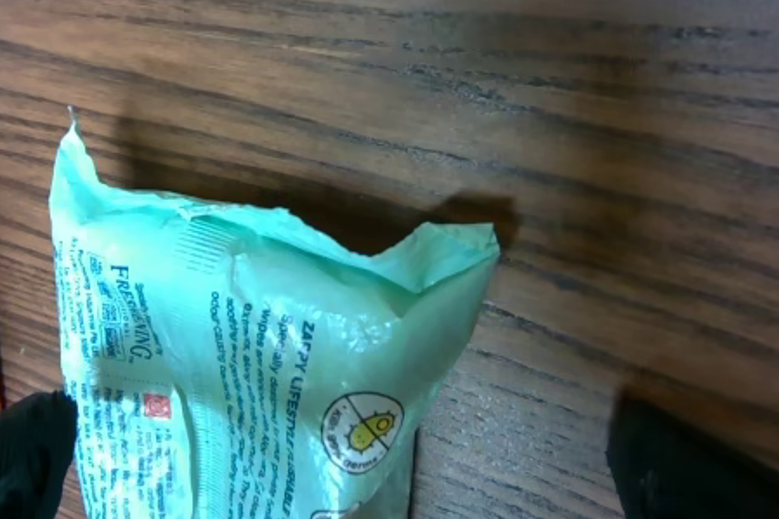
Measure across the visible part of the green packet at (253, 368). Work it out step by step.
Actual span ≈ 6.6 cm
Opposite edges: (58, 314), (424, 415)
Span in pixels = √((424 − 58)² + (415 − 314)²) = 380 px
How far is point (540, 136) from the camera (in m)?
0.089
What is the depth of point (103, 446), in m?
0.106
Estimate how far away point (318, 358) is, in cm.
7.9
